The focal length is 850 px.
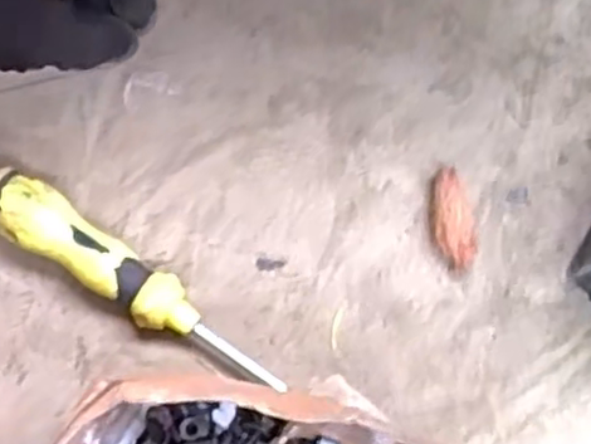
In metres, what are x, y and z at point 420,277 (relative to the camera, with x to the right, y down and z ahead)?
(0.062, 0.027, 0.424)

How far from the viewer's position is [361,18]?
1.480ft

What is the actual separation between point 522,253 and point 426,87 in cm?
9.8

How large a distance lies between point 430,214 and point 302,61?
105 millimetres

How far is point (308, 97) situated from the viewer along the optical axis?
17.35 inches

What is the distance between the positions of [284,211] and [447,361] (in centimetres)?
10.9

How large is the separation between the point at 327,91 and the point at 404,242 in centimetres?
8.8

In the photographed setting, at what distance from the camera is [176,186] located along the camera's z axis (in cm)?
43.2

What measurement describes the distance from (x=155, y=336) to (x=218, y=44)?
155 mm

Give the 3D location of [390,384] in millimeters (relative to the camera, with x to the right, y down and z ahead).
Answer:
(46, 79, 416)

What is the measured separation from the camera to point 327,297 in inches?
16.58

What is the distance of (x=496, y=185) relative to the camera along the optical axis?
17.14 inches

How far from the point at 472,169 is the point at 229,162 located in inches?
4.90

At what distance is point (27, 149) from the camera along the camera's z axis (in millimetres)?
439

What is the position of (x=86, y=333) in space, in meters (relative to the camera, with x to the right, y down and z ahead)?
(-0.103, 0.055, 0.420)

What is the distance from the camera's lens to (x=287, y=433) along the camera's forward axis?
0.388 meters

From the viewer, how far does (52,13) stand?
0.338 m

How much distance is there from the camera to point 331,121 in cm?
43.7
